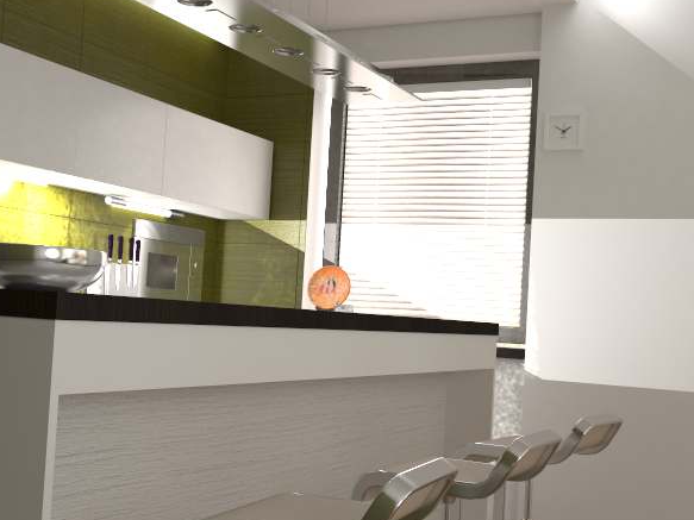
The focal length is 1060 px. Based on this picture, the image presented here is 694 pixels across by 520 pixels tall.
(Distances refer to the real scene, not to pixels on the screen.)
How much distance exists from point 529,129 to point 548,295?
0.93m

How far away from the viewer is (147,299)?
7.23 feet

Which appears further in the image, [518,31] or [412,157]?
[412,157]

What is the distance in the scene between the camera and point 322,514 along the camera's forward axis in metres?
2.00

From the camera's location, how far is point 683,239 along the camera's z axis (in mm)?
4845

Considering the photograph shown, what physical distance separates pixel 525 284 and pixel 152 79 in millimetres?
2152

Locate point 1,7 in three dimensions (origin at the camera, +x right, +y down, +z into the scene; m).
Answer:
(-1.44, -1.05, 4.31)

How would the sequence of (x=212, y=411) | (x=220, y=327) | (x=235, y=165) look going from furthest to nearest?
(x=235, y=165) → (x=212, y=411) → (x=220, y=327)

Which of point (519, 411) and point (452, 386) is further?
point (519, 411)

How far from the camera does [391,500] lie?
1758mm

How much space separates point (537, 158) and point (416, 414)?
151 centimetres

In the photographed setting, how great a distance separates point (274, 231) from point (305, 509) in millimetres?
3834

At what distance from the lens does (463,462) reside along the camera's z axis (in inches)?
115

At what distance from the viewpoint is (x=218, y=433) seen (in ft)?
9.51

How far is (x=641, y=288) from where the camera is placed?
490 centimetres

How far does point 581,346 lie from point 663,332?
36cm

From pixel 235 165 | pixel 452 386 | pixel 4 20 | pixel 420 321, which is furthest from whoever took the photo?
pixel 235 165

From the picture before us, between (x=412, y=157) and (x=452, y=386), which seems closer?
(x=452, y=386)

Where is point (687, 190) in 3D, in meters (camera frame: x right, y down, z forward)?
(1.51, -0.31, 4.85)

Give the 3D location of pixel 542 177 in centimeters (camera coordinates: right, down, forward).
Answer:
(92, -39, 512)

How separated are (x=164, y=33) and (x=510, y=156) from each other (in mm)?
1886

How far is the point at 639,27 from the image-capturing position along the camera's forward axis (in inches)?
196

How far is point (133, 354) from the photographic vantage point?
2175 mm
